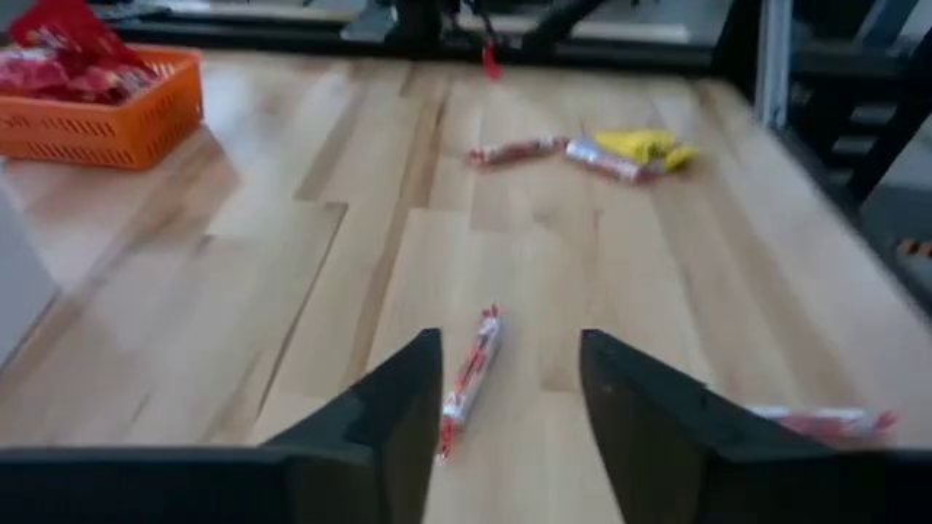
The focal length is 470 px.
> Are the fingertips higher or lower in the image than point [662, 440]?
higher
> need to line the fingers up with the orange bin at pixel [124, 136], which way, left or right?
left
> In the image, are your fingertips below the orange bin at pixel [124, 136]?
yes
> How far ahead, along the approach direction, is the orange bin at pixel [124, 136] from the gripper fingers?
around 246 millimeters
